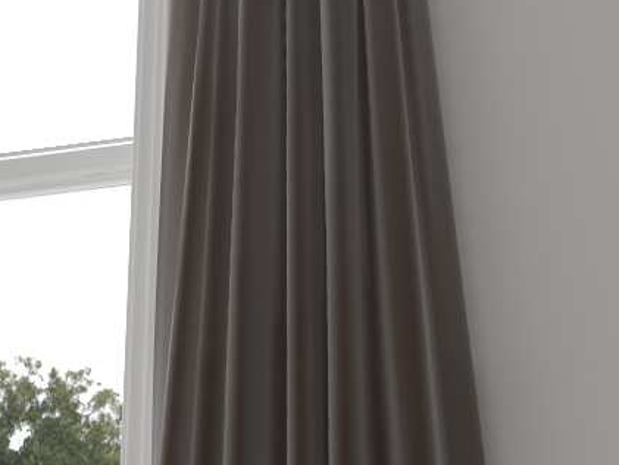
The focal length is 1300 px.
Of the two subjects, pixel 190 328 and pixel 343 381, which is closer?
pixel 343 381

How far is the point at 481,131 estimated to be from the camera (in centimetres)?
208

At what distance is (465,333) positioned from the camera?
1.94 meters

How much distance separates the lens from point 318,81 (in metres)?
2.09

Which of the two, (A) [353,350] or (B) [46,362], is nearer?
(A) [353,350]

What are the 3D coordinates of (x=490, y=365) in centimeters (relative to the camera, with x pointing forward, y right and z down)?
(196, 27, 20)

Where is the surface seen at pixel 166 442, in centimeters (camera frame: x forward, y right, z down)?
(188, -20, 29)

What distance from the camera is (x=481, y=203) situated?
2.05 meters

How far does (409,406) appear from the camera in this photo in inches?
72.3

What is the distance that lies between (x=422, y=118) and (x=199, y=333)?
0.48 metres

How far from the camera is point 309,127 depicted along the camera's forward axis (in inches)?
79.7

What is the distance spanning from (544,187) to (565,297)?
18 cm

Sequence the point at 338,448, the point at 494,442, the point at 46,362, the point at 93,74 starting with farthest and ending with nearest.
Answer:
the point at 93,74, the point at 46,362, the point at 494,442, the point at 338,448

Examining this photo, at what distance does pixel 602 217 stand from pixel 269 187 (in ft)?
1.69

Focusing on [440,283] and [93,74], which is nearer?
[440,283]

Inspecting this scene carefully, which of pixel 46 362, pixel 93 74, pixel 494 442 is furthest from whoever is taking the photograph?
pixel 93 74

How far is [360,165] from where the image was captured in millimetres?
2017

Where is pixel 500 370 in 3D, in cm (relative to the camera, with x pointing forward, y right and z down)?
(195, 29, 20)

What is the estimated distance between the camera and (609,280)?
1.95 m

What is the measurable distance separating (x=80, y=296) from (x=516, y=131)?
97cm

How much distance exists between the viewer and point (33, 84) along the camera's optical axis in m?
2.78

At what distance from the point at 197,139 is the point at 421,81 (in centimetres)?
37

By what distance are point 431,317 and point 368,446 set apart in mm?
213
